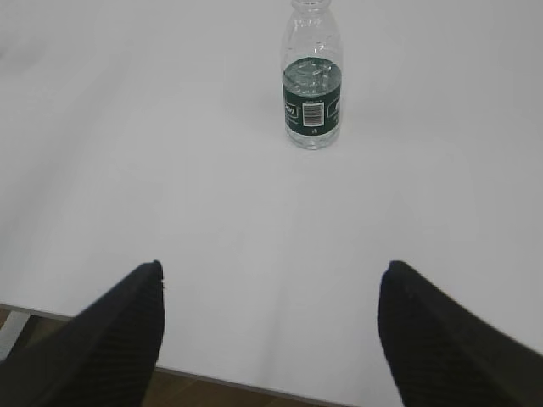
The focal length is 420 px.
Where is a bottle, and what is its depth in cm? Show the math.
Location: (311, 50)
Edges: (282, 75), (341, 75)
Size in the image = 341 - 282 = 59 px
Actual size ~ 5.5 cm
Depth = focal length * actual size / size in the image = 420 * 5.5 / 59 = 39.2 cm
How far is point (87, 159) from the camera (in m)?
0.477
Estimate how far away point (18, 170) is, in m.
0.477
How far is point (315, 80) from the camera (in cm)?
38.3
